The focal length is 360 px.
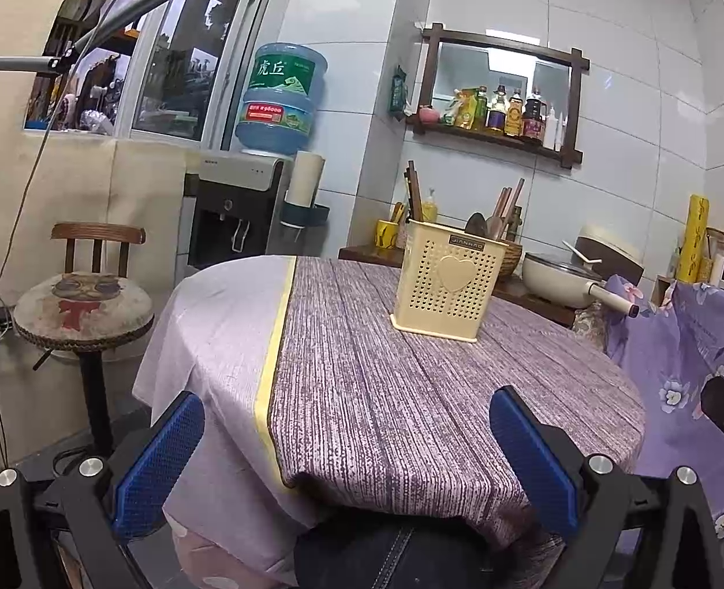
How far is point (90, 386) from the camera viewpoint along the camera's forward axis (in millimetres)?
592

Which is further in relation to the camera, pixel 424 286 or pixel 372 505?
pixel 424 286

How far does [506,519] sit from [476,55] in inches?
64.94

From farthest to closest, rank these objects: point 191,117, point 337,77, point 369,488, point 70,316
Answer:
point 337,77 → point 191,117 → point 70,316 → point 369,488

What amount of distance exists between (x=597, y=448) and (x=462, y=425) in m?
0.150

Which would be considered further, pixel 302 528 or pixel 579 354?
pixel 579 354

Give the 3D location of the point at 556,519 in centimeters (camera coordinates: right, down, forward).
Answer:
(4.7, 5.4, 6.3)

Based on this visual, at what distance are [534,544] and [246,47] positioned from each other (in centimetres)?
152.2

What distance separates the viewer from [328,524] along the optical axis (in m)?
0.247

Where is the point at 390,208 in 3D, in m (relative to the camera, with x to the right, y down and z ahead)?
(0.126, -0.370, 1.507)

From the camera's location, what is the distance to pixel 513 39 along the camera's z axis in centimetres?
116.9

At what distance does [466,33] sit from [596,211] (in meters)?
0.952

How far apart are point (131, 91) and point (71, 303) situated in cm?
64.4

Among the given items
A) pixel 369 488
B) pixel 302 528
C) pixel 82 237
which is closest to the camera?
pixel 369 488

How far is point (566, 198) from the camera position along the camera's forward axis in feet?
4.092

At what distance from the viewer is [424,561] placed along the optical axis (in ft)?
0.679

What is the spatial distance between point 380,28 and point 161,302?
1.238 m

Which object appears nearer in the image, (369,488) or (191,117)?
(369,488)

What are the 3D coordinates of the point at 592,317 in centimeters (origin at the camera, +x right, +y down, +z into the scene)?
(69.5, 6.9, 90.3)

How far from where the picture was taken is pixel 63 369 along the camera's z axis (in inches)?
26.03

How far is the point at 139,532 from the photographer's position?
56 millimetres

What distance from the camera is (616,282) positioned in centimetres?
86.7

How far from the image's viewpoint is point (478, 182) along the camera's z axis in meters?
1.369
